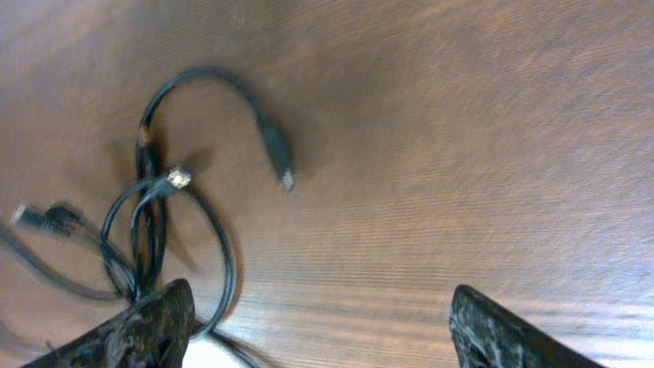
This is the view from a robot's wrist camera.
what depth is the spot at pixel column 257, row 65 at 0.227 m
what depth is the spot at pixel column 51, row 296 at 0.377 m
what depth is the spot at pixel column 86, row 329 at 0.349 m
what depth is the spot at pixel column 548, row 113 at 0.155 m
what depth is the spot at pixel column 411, row 305 at 0.191 m
